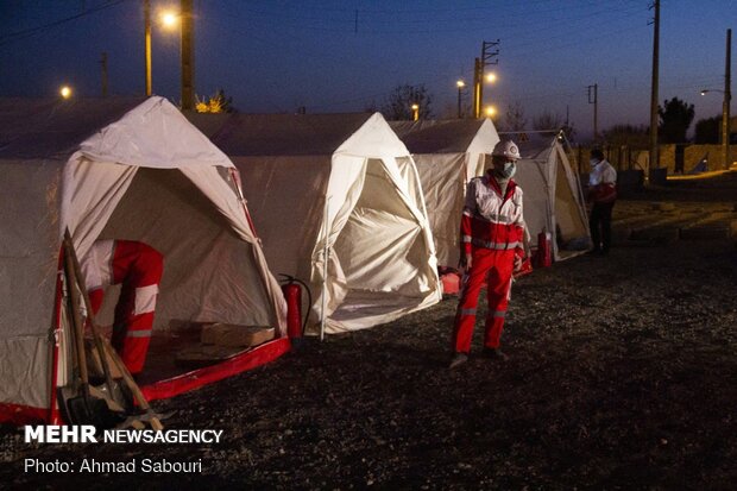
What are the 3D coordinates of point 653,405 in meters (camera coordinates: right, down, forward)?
(2.11, 1.19, 6.22)

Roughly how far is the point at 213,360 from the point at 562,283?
21.0 ft

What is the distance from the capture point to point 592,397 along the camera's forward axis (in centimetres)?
646

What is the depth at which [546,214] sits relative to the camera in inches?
571

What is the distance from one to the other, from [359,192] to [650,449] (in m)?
4.94

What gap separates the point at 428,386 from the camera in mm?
6832

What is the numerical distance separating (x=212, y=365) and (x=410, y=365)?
5.75 feet

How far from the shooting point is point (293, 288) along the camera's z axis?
8141 millimetres

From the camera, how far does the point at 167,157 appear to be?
6672mm

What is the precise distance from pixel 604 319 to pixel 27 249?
6.32 m

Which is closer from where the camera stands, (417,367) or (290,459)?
(290,459)

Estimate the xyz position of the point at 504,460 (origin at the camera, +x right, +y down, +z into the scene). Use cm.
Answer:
(84, 133, 517)

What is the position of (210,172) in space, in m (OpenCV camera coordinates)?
(-1.39, -0.64, 7.39)

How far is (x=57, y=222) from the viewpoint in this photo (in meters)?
5.74

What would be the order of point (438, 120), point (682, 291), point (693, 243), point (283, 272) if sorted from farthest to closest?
point (693, 243) → point (438, 120) → point (682, 291) → point (283, 272)

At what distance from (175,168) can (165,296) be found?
2288mm

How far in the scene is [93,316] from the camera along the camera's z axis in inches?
227

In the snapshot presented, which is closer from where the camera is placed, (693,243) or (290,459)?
(290,459)

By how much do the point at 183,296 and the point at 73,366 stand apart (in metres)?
3.14

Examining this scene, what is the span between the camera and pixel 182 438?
567 cm

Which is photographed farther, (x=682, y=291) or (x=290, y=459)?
(x=682, y=291)

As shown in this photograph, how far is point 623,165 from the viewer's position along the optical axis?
4484cm

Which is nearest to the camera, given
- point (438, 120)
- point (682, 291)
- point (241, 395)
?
point (241, 395)
